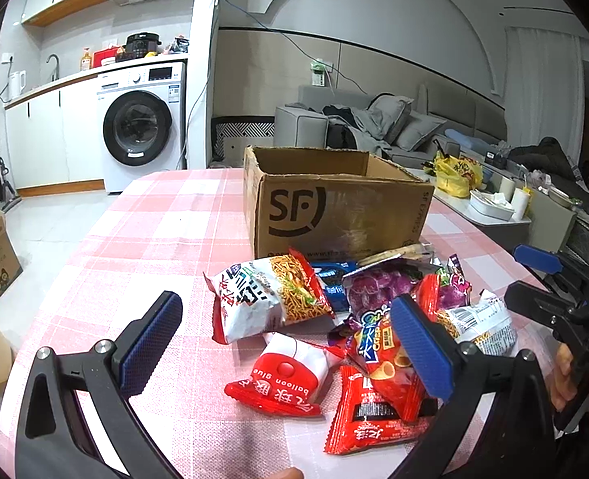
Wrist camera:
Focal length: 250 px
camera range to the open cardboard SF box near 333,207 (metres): 0.294
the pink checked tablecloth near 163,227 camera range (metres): 0.371
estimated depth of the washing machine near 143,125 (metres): 1.563
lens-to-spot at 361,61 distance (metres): 2.111
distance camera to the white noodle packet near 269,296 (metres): 0.222
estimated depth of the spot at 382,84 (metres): 2.299
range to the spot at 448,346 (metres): 0.070
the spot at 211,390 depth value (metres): 0.174
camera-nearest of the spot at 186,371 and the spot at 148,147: spot at 186,371
